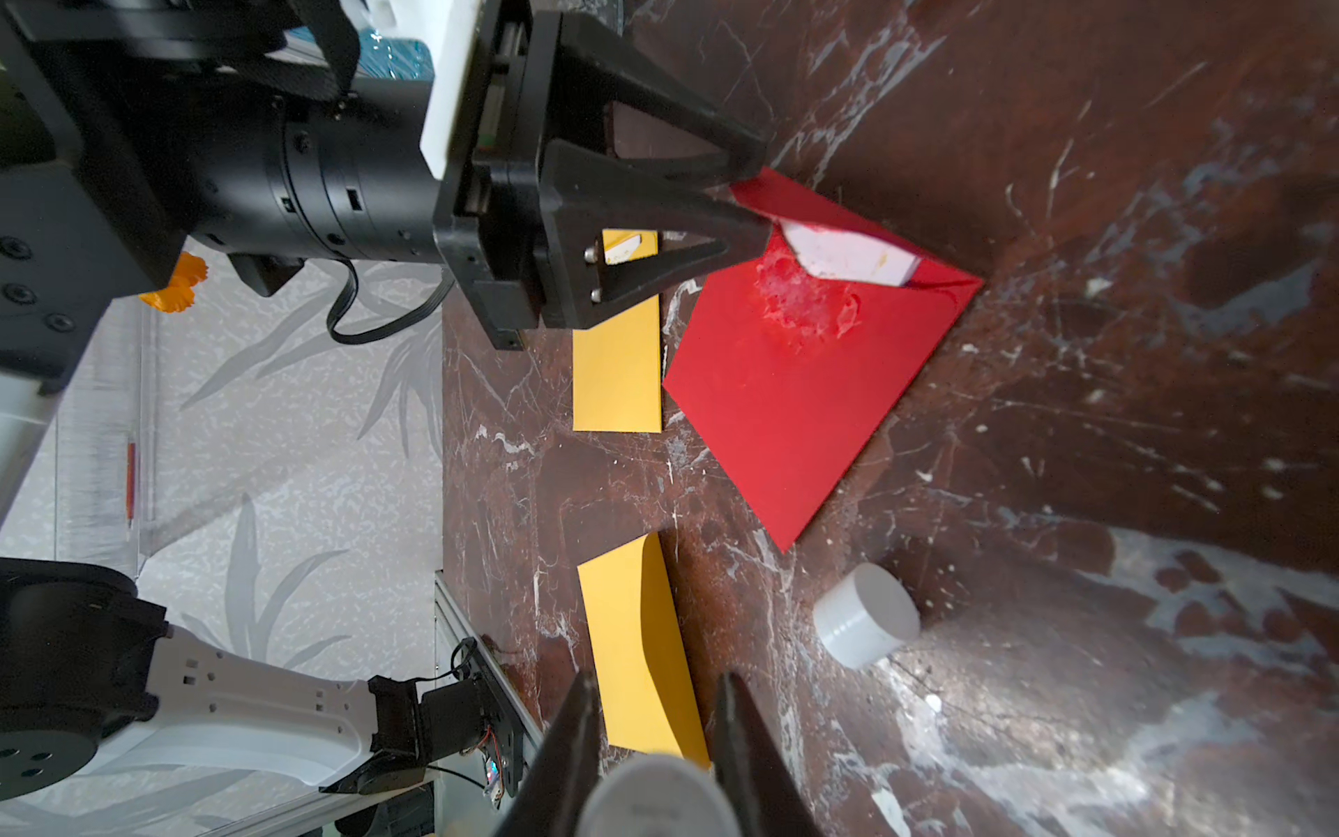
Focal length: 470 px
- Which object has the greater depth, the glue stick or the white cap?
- It's the white cap.
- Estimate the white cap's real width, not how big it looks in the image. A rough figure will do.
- That'd be about 3 cm.
